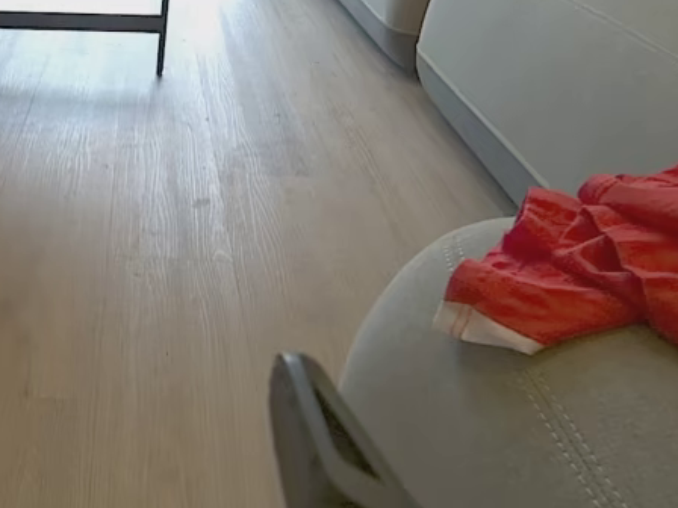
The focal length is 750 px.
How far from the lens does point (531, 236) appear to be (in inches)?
17.52

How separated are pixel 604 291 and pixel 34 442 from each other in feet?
1.759

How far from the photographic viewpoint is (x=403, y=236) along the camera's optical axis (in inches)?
46.74

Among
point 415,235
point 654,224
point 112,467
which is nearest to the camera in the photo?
point 654,224

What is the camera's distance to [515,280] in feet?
1.377

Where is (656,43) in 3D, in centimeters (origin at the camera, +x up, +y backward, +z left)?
(24.7, -101.2, -35.6)

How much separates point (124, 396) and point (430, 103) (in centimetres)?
108.1

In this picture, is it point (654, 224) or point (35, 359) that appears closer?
point (654, 224)

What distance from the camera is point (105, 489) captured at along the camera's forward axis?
0.675m

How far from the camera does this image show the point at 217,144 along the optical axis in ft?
4.477

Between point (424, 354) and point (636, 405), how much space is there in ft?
0.405

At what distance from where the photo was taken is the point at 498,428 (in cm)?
39.7

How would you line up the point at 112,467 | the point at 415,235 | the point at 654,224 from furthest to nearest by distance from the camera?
the point at 415,235
the point at 112,467
the point at 654,224

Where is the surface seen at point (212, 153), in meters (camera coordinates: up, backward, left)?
(0.178, -1.328, 0.218)

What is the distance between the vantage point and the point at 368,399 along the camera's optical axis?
51.8cm

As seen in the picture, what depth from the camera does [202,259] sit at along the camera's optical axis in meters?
1.034

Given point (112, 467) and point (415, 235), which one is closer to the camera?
point (112, 467)

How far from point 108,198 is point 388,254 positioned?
423 millimetres

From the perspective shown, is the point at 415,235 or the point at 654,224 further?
the point at 415,235

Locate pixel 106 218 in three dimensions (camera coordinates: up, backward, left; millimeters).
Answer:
(53, -1080, 338)

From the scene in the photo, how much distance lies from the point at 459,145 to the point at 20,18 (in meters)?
0.911

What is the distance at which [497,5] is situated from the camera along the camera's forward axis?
1.346 meters

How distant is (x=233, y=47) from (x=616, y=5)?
94.6cm
